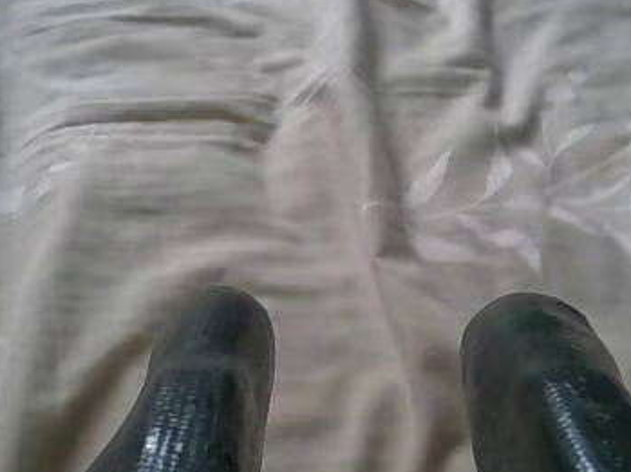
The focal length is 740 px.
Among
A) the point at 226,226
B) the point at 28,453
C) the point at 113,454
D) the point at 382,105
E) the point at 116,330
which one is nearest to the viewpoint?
the point at 113,454

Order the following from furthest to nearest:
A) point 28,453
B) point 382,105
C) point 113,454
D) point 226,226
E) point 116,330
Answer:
point 382,105 > point 226,226 > point 116,330 > point 28,453 > point 113,454

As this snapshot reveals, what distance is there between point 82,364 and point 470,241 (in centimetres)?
18.5

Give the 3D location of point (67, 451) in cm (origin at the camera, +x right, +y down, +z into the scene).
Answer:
(-9.2, 8.0, 26.4)

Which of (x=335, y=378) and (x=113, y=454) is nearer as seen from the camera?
(x=113, y=454)

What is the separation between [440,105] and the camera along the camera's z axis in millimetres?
417

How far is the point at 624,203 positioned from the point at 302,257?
17.3 centimetres

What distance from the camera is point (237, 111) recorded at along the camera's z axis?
0.411 meters

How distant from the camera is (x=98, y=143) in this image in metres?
0.381

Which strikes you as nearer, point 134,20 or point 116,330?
point 116,330

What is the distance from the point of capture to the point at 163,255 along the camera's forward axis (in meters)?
0.332

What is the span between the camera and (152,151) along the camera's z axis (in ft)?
1.251

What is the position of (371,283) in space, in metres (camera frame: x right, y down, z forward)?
(0.025, 0.022, 0.328)

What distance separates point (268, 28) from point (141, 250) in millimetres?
192

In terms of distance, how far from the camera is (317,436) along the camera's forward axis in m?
0.277

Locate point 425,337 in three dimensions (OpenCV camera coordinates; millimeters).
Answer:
(47, 43, 309)

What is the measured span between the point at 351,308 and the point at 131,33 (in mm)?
237

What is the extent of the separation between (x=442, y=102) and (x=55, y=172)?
21.2 cm

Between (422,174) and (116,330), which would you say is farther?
(422,174)

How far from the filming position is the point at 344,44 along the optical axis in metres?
0.434

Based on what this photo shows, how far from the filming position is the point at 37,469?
0.845ft

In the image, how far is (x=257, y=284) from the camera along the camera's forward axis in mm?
327

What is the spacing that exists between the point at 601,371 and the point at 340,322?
24.2cm
